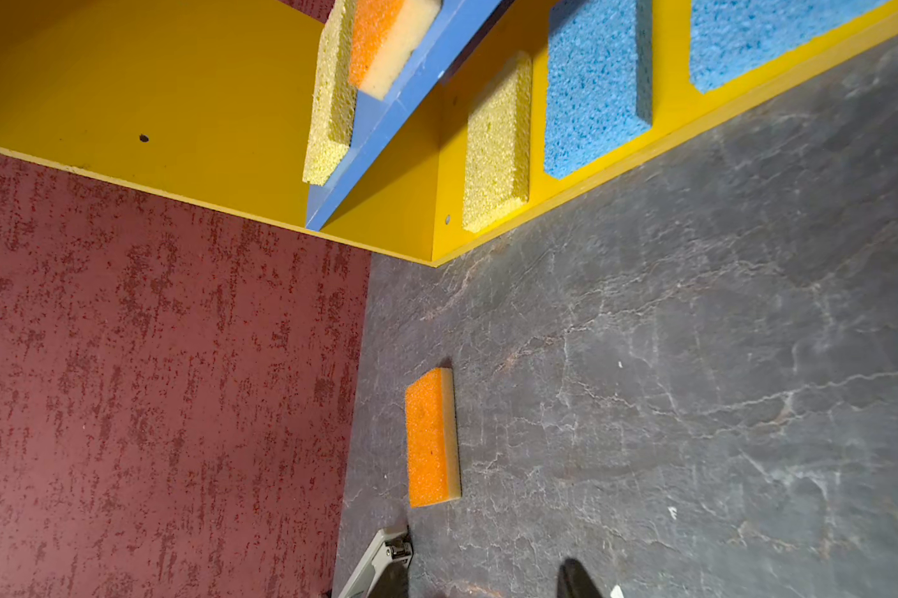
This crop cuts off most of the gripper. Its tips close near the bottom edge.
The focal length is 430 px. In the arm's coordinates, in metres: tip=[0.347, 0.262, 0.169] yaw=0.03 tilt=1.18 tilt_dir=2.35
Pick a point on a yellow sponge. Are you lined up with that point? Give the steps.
Yellow sponge: at (498, 127)
Where the gripper would land if lowered straight down: (808, 540)
Offset right in the image ≈ -0.155 m
Offset up in the image ≈ 0.282 m
Image right, in the arm's axes = (cos(yaw), sin(yaw)) = (cos(0.03), sin(0.03)) = (1.000, 0.030)
Image up, in the arm's axes = (-sin(yaw), cos(yaw)) = (-0.030, 1.000)
Move = offset right * image right + offset up * image up = -0.155 * (1.000, 0.030) + 0.282 * (-0.030, 1.000) = (-0.163, 0.277) m
Target = tip + move = (0.347, 0.262) + (-0.163, 0.277) = (0.184, 0.539) m
Length of the move = sqrt((-0.163)^2 + 0.277^2) = 0.321 m
Lined up (within 0.02 m)? 0.321 >= 0.02, so no
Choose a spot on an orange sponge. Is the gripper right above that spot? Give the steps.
Orange sponge: at (434, 475)
Where the gripper would land if lowered straight down: (808, 540)
Offset right in the image ≈ -0.279 m
Offset up in the image ≈ 0.022 m
Image right, in the arm's axes = (cos(yaw), sin(yaw)) = (cos(0.03), sin(0.03)) = (1.000, 0.030)
Image up, in the arm's axes = (-sin(yaw), cos(yaw)) = (-0.030, 1.000)
Move = offset right * image right + offset up * image up = -0.279 * (1.000, 0.030) + 0.022 * (-0.030, 1.000) = (-0.280, 0.014) m
Target = tip + move = (0.347, 0.262) + (-0.280, 0.014) = (0.067, 0.276) m
Length of the move = sqrt((-0.280)^2 + 0.014^2) = 0.280 m
Lined up (within 0.02 m)? 0.280 >= 0.02, so no
